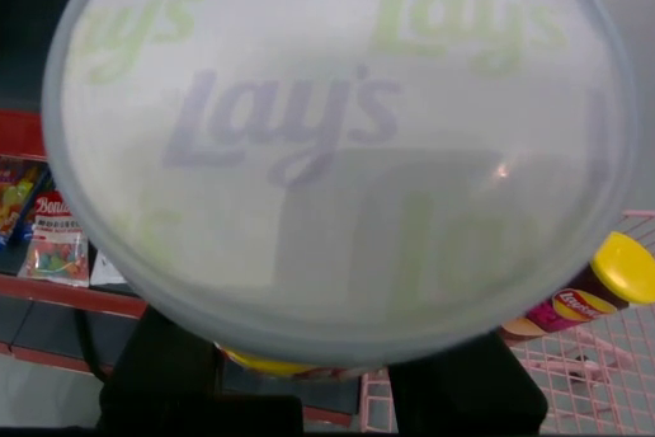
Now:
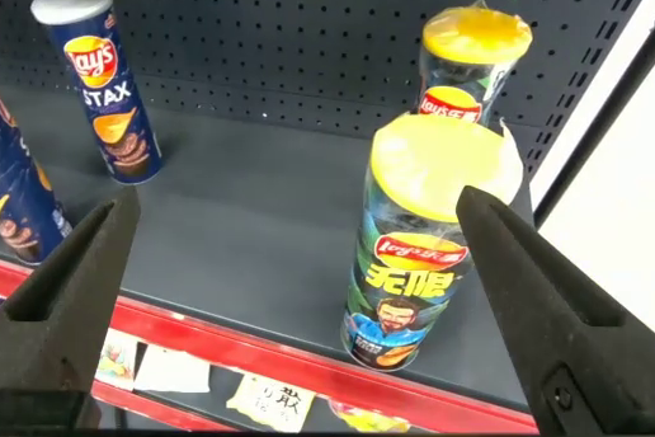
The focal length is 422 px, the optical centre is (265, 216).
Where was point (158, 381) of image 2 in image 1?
[113, 275]
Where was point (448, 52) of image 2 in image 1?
out of view
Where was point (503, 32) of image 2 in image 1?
out of view
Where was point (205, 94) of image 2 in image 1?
out of view
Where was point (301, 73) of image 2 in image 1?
out of view
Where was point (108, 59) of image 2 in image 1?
out of view
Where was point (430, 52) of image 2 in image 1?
out of view
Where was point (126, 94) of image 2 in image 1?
out of view
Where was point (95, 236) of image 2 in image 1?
on the gripper
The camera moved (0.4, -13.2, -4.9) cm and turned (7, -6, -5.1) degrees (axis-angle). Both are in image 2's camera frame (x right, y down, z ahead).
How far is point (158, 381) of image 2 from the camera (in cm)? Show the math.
In image 1: (113, 275)
Lens distortion: small
Corrected for the turn = (113, 275) rotated by (-7, 6, 5.1) degrees = (152, 314)
Parallax in y = 314 - 381 = -67 px
Pixels from centre = 314 - 216 = 98 px
Depth = (focal length * move down - pixels from centre * move ahead) / parallax = (422 * (-13.2) - 98 * (-4.9)) / (-67) = (-5570.4 - (-480.2)) / (-67) = -5090.2 / (-67) = 76.0 cm
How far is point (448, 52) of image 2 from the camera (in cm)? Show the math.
In image 1: out of view, so can't triangulate
Depth ≈ 28.0 cm
